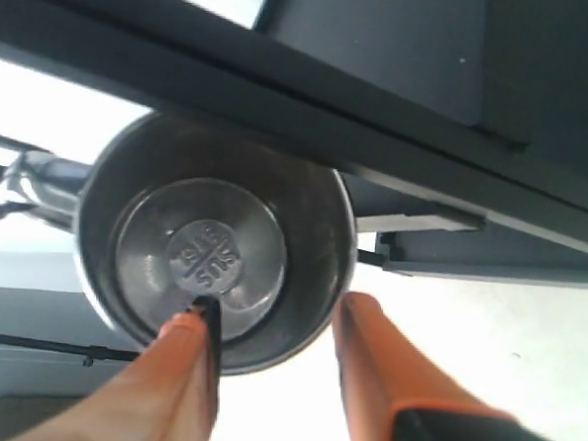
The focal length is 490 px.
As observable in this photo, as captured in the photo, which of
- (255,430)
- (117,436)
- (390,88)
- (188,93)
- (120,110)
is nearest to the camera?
(117,436)

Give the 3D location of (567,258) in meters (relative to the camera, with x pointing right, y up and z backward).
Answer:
(0.153, -0.021, -0.279)

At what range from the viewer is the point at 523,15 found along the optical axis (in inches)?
5.87

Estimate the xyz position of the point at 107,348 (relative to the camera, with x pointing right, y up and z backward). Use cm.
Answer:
(-42.3, -29.0, -111.9)

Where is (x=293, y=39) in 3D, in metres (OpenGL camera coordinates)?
(0.000, 0.103, -0.274)

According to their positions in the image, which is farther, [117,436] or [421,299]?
[421,299]

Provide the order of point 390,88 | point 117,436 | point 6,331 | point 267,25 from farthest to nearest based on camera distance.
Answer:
point 6,331 → point 267,25 → point 390,88 → point 117,436

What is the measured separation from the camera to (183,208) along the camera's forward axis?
0.14 m

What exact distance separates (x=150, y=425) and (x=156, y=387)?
11mm

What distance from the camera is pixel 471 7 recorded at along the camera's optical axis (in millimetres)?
152

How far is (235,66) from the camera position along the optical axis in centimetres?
10.5

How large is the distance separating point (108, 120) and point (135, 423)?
25.81 inches

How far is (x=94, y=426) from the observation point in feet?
0.21

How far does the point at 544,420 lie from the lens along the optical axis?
0.950 feet

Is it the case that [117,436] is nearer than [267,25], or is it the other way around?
[117,436]

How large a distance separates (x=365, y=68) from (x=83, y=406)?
6.65 inches

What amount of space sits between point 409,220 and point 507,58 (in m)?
0.06

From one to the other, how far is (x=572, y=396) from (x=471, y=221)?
0.19 m

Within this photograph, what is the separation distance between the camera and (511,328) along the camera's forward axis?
1.041 feet

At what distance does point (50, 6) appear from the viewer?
88mm

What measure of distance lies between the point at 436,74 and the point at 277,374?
0.44 meters

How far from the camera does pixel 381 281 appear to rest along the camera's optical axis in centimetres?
42.8
